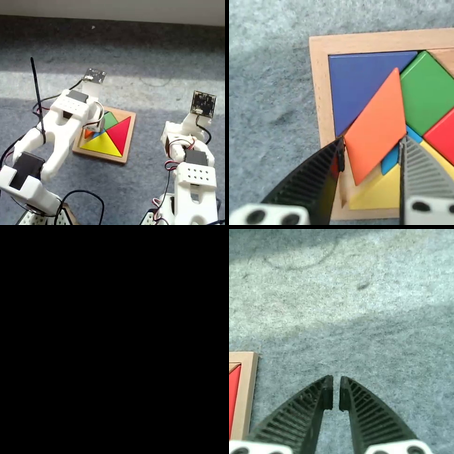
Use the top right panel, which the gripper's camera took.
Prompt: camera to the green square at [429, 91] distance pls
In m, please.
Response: Approx. 0.112 m.

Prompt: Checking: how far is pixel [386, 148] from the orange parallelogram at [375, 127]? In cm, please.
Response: Approx. 1.3 cm.

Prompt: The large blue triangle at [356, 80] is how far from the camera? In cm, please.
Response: Approx. 11.4 cm.

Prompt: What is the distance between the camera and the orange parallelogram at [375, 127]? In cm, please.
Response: Approx. 11.7 cm.

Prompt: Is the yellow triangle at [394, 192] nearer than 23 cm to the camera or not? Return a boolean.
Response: True

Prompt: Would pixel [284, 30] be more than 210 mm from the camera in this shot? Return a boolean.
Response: False

